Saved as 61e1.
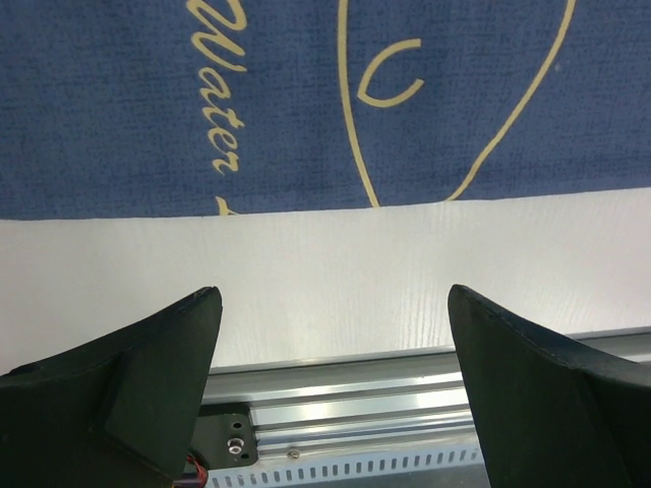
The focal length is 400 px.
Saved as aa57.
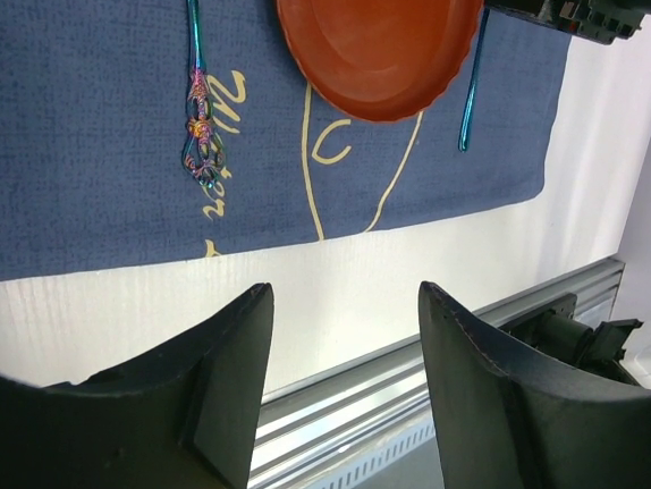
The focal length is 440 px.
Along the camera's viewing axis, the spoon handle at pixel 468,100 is 38.1 cm out.
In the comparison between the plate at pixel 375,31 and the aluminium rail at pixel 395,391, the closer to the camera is the plate.
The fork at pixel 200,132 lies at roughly 25.0 cm from the camera.
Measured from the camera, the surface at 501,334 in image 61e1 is 10.1 cm away.
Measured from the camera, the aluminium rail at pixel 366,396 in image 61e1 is 32.2 cm away.
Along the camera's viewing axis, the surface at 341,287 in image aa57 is 36.2 cm out.
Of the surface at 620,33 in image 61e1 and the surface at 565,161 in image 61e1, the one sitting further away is the surface at 565,161 in image 61e1.
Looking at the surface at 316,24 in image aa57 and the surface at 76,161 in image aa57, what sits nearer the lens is the surface at 76,161 in image aa57.
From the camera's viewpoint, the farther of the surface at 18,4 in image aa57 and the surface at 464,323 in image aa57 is the surface at 18,4 in image aa57.
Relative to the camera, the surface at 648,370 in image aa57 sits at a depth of 49.1 cm.
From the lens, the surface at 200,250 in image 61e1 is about 24.0 cm away.
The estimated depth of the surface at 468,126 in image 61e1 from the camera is 21.6 cm.
